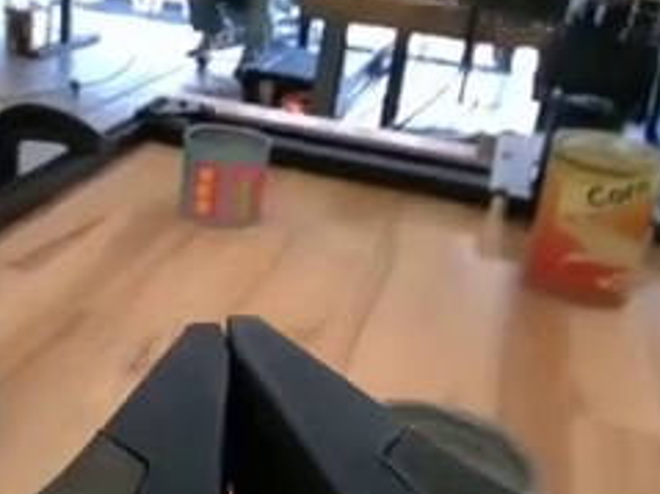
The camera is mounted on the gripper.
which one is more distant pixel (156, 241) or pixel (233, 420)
Pixel (156, 241).
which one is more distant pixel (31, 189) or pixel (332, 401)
Pixel (31, 189).
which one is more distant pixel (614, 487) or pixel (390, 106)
Pixel (390, 106).
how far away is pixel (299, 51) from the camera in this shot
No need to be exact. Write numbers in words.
One hundred twenty-nine inches.
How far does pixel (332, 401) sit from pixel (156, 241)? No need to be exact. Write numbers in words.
Twenty-one inches.
